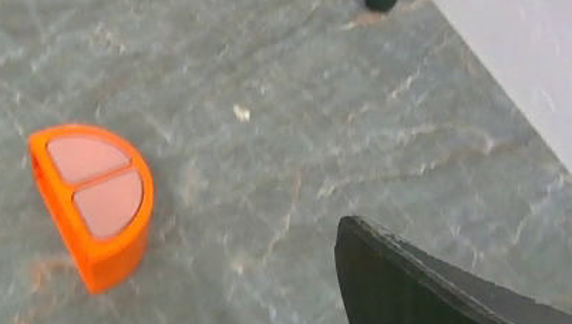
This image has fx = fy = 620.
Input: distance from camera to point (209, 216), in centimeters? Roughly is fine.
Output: 27 centimeters.
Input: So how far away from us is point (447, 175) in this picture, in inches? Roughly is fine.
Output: 13 inches.
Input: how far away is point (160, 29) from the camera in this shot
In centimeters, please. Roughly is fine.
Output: 34 centimeters.
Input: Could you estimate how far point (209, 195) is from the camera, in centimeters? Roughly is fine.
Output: 28 centimeters.
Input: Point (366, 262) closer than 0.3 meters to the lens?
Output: Yep.
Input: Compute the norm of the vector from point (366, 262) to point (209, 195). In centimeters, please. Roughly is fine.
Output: 16 centimeters.
